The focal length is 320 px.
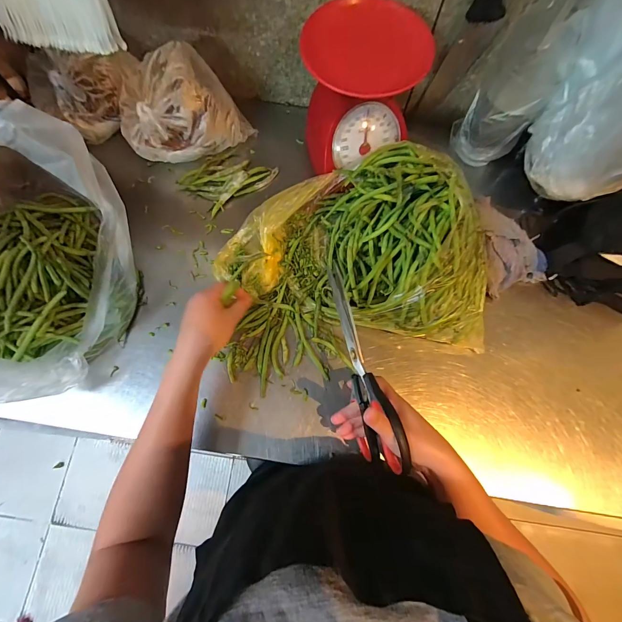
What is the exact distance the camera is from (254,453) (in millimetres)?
401

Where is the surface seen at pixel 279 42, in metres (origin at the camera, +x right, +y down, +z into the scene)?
(-0.050, -0.408, 0.508)

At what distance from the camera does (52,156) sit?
13.50 inches

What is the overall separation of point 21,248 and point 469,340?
59.0 centimetres

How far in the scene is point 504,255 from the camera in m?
0.466

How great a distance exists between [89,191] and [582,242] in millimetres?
621

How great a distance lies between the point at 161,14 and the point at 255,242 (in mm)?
351

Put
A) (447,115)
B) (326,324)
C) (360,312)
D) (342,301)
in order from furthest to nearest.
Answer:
(447,115), (326,324), (360,312), (342,301)

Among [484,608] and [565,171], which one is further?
[565,171]

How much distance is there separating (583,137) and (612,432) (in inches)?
15.02

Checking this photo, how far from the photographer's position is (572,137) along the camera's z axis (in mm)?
408

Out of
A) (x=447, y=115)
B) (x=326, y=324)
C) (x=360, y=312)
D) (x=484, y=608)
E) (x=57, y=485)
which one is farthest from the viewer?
(x=57, y=485)

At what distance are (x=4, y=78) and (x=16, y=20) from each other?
0.817 feet

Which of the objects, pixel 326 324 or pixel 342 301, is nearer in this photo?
pixel 342 301

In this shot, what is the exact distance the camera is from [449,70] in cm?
51.1

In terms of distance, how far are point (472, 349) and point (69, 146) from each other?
55.7 centimetres

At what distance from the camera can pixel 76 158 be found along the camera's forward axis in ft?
1.160

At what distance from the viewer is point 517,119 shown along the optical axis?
1.541 feet

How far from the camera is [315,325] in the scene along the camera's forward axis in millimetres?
448

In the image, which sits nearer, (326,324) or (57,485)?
(326,324)

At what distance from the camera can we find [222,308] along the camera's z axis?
1.211 ft

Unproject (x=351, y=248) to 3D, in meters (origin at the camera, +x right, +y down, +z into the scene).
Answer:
(0.055, -0.085, 0.451)

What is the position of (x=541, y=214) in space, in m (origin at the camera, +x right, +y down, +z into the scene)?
(0.375, -0.154, 0.538)
